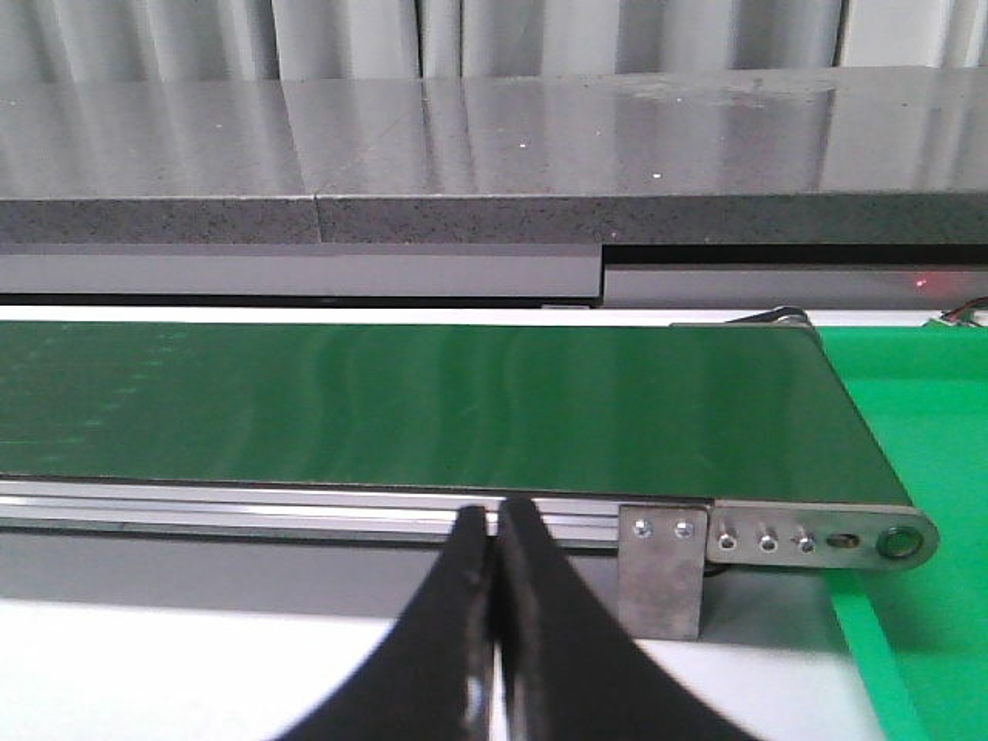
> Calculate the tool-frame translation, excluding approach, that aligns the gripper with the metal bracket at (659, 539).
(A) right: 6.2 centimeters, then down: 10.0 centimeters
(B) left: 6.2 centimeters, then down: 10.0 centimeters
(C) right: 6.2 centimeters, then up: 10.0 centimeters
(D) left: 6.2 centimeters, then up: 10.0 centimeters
A
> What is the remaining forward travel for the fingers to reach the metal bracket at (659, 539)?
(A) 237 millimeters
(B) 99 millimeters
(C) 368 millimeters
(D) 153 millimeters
D
